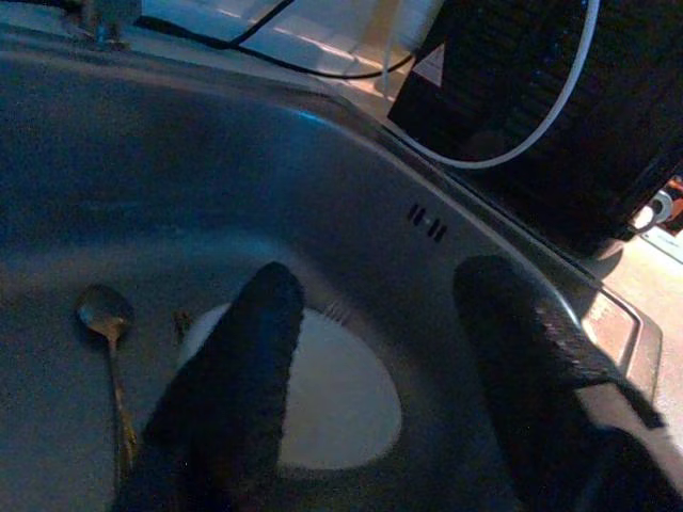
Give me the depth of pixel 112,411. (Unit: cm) Somewhere near 29.2 cm.
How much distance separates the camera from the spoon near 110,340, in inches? About 12.8 in from the camera.
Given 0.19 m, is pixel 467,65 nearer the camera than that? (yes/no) no
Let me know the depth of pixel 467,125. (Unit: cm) Close to 45.4 cm.
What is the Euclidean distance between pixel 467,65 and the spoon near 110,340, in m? I get 0.416 m.
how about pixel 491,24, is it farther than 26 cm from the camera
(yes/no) yes
